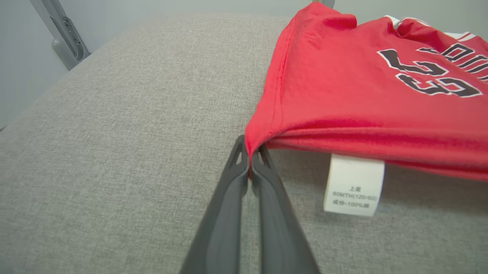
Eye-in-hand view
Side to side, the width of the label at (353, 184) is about 29 mm.
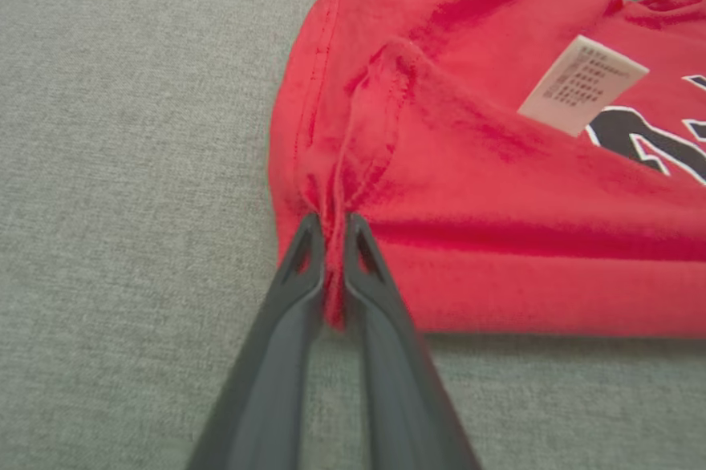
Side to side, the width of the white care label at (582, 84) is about 33 mm.
